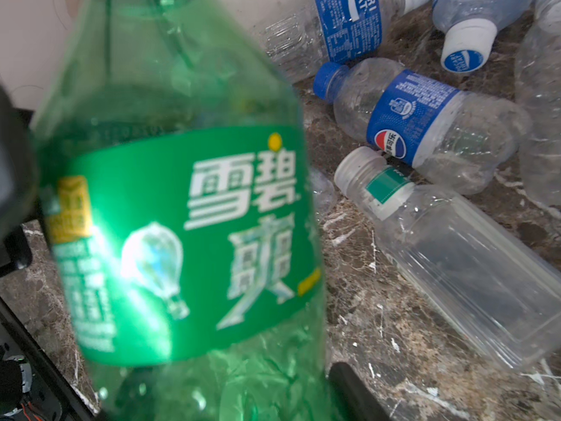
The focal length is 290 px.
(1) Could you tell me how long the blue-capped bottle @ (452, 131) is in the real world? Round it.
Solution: 6 inches
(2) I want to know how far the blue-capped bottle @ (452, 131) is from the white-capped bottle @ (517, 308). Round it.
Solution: 4 inches
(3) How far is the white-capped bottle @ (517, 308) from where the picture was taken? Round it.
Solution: 6 inches
